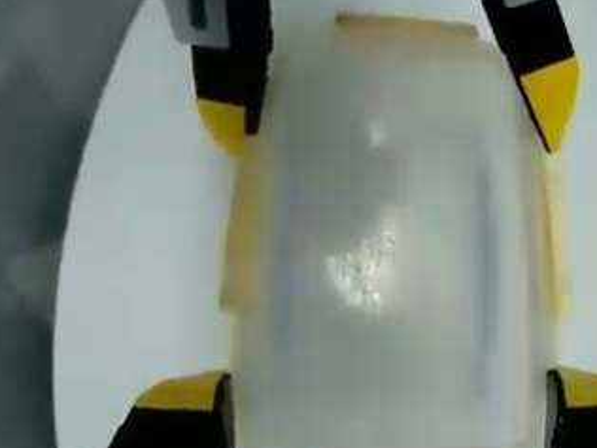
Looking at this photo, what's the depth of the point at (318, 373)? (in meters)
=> 0.17
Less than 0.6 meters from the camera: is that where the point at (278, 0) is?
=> Yes
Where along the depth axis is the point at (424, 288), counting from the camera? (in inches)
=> 7
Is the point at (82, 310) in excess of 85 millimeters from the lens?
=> Yes
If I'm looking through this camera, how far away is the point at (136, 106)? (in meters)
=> 0.24
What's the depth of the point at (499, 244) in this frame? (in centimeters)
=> 17
